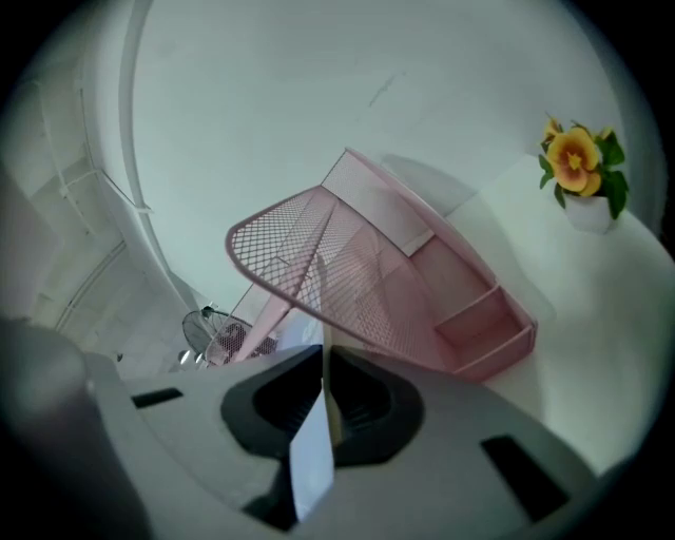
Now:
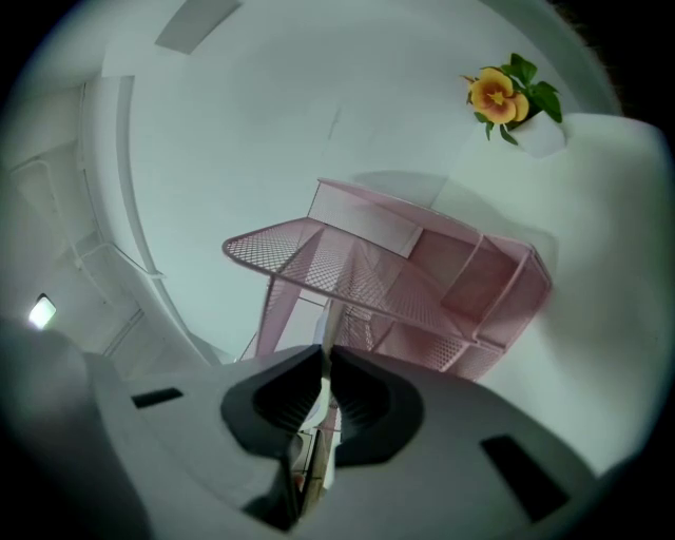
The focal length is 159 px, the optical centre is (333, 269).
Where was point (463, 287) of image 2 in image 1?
[459, 321]
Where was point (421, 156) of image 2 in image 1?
[460, 161]
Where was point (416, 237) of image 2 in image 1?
[424, 239]
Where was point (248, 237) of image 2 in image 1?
[256, 220]
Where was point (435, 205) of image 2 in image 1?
[454, 214]
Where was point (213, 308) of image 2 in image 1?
[198, 251]
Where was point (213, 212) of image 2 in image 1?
[215, 152]
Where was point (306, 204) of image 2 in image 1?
[322, 168]
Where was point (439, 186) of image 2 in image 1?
[465, 197]
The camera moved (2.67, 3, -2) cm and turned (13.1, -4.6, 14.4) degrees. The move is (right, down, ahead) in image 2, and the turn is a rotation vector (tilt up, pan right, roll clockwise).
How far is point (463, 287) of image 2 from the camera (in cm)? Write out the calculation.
Match in image 1: (459, 321)
Lens distortion: too large to triangulate
Depth ≈ 13.8 cm
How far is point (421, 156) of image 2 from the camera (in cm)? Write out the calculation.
Match in image 1: (460, 161)
Lens distortion: too large to triangulate
Depth ≈ 29.5 cm
